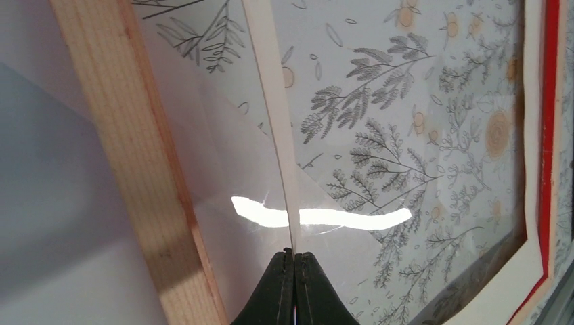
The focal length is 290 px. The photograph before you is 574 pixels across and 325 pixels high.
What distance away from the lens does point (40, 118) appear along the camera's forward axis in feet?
0.29

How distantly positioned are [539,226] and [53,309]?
388mm

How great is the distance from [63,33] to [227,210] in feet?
0.26

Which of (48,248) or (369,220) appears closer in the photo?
(48,248)

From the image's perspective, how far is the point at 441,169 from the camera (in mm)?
203

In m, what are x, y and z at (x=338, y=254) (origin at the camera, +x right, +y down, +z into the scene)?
(0.028, 0.051, 0.160)

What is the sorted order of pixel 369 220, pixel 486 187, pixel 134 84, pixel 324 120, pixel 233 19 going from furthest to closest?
pixel 486 187 > pixel 369 220 > pixel 324 120 > pixel 233 19 > pixel 134 84

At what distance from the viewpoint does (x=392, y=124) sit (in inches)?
6.72

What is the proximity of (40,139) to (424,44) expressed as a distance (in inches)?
7.55

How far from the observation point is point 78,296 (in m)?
0.10

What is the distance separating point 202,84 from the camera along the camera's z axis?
0.11 m

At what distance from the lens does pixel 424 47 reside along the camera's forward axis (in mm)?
177

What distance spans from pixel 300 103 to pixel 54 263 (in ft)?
0.36

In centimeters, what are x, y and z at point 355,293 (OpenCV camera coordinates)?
(4.0, 7.8, 17.2)

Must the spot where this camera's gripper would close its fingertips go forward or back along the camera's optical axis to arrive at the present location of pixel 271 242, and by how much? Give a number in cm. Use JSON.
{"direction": "forward", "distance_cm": 4.1}

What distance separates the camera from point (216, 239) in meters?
0.12

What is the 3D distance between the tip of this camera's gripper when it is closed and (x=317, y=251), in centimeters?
5.9

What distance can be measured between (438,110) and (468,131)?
4.1 centimetres

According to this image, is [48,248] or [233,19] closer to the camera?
[48,248]

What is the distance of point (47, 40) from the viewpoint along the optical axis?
8.6 centimetres

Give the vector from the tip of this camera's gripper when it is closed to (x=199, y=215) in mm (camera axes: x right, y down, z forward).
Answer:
(-37, -13, 22)

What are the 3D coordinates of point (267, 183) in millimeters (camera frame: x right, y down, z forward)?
(-9, 10, 131)

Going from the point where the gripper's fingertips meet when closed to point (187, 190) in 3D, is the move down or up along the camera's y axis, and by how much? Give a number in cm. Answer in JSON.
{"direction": "up", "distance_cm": 2.3}

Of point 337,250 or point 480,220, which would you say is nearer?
point 337,250

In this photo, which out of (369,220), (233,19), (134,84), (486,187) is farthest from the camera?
(486,187)

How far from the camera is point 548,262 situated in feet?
0.98

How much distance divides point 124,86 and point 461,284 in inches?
10.86
